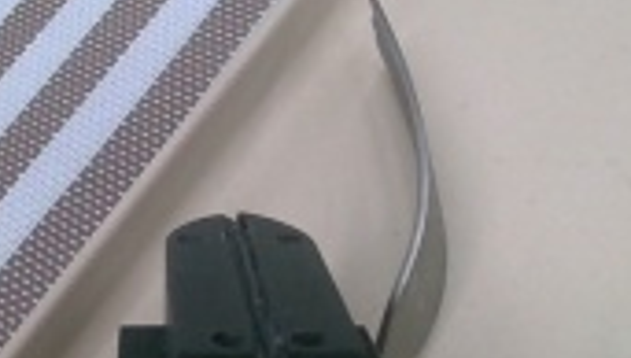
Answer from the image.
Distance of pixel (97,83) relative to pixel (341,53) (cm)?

About 5.1 centimetres.

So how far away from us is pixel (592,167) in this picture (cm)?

About 14.6 centimetres.

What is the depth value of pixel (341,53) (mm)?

About 162 millimetres.

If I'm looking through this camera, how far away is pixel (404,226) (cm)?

About 14.3 centimetres.

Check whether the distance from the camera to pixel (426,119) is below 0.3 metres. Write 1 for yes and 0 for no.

1

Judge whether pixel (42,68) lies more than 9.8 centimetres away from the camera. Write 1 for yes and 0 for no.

1

